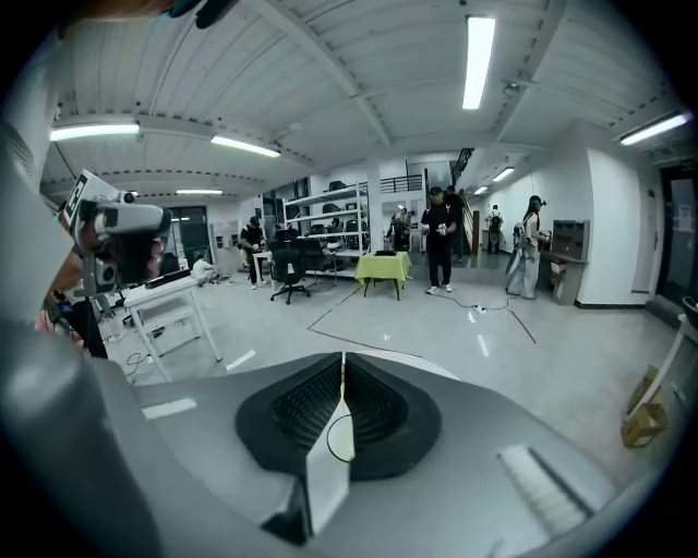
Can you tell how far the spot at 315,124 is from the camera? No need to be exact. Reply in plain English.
About 221 centimetres.
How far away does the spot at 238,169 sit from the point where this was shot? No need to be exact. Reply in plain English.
333 centimetres, roughly.
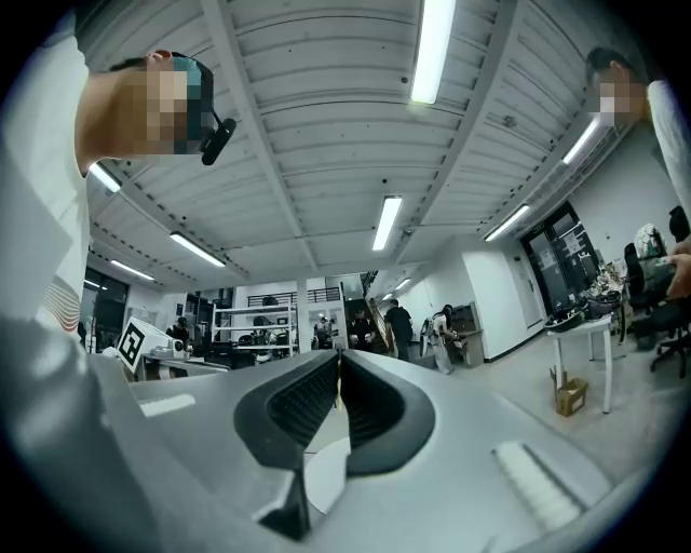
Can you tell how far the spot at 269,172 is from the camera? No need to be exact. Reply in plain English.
About 145 centimetres.
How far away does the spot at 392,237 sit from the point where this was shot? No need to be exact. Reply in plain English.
336 centimetres, roughly.
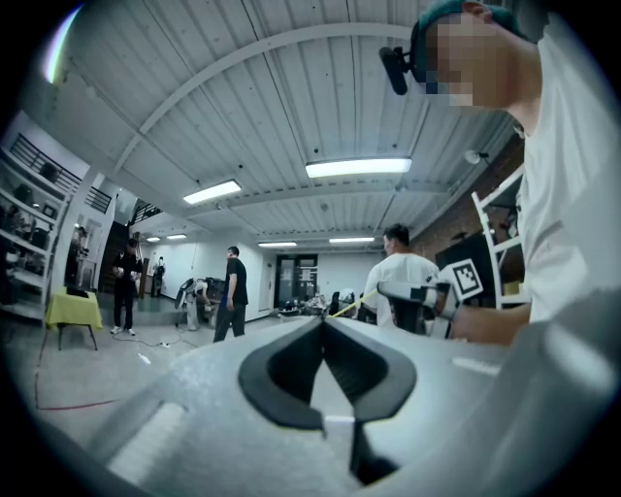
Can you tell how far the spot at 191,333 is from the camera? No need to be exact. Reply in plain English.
About 233 centimetres.
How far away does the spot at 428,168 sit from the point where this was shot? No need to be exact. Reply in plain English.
187 centimetres, roughly.
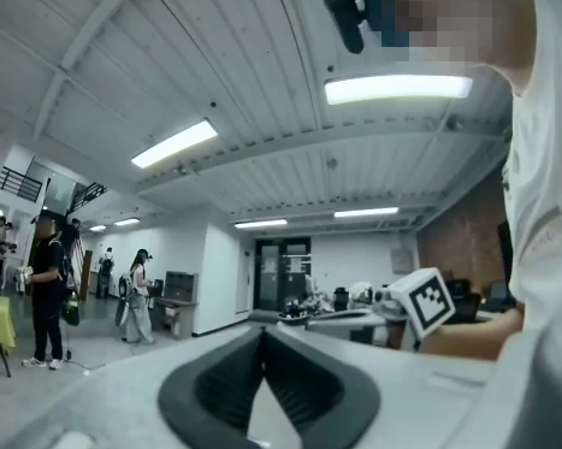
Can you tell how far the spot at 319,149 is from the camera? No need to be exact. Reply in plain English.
About 250 centimetres.
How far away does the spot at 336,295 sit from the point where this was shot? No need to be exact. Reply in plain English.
444 centimetres, roughly.
